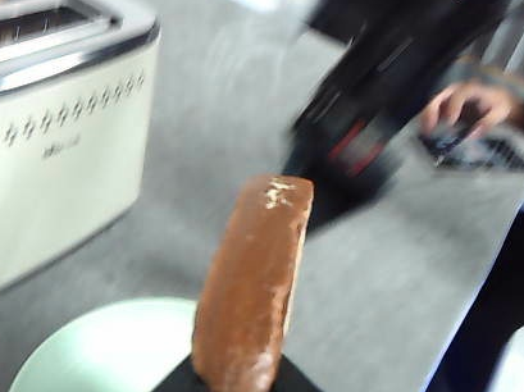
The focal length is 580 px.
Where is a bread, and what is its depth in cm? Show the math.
Location: (250, 304)
Edge pixels: (191, 353), (279, 365)
Size in the image = √((279 - 191)² + (365 - 353)²) = 89 px
True size ≈ 1.6 cm
Distance = focal length · true size / size in the image = 580 · 1.6 / 89 = 10.4 cm
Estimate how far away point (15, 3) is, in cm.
41.3
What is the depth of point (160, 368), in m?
0.42
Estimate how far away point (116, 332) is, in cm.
42.5
